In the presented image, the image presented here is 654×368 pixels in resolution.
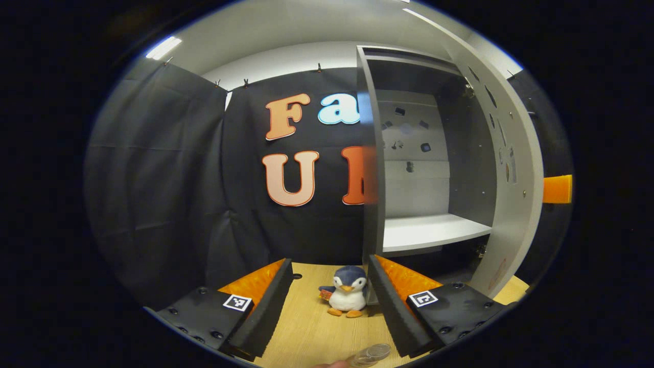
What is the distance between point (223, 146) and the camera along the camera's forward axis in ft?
2.769

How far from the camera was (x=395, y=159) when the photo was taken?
0.579 meters

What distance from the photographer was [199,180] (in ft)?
2.227

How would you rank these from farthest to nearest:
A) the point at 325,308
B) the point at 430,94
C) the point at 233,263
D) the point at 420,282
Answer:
the point at 233,263 → the point at 430,94 → the point at 325,308 → the point at 420,282

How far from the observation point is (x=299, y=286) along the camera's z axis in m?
0.563

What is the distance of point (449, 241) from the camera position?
28.6cm

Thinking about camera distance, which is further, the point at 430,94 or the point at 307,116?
the point at 307,116

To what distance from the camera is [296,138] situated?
82.1 centimetres

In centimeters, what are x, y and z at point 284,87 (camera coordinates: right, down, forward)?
(-26.4, -71.9, 84.8)

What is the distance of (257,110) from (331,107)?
472 millimetres

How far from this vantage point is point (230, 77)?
89.8cm

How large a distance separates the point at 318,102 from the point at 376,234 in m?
0.839

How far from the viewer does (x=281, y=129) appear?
0.835 m

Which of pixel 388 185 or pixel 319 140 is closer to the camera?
pixel 388 185

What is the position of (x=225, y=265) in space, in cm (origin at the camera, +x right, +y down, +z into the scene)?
(-58.8, 52.6, 72.0)

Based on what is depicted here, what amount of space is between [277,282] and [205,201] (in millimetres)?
857

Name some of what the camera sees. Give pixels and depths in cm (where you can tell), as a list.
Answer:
- light wooden table (311, 332)
- small penguin plush (349, 292): 37.7 cm
- clear plastic bottle (370, 353)
- grey cabinet (434, 168): 54.9 cm

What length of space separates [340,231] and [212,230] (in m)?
0.698
